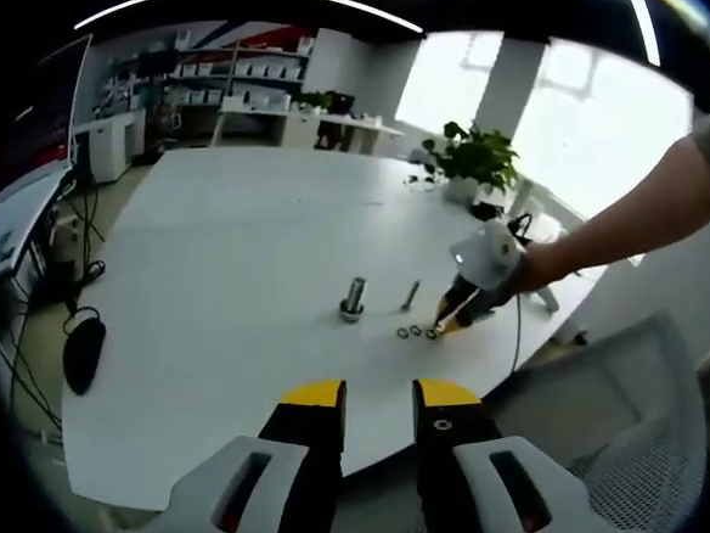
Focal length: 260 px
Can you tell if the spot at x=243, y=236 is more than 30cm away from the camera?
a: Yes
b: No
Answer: a
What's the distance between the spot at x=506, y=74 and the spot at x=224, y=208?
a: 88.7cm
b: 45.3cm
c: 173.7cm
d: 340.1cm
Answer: d
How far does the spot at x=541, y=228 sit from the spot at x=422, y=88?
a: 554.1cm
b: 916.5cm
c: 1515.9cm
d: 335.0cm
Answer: d
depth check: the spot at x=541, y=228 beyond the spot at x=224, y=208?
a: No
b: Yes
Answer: b
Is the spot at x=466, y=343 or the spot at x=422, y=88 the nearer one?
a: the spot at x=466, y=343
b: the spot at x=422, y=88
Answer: a
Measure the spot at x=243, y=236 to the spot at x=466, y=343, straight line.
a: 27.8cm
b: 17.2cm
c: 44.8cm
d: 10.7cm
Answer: c
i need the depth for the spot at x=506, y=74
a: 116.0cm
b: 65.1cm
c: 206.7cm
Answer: c
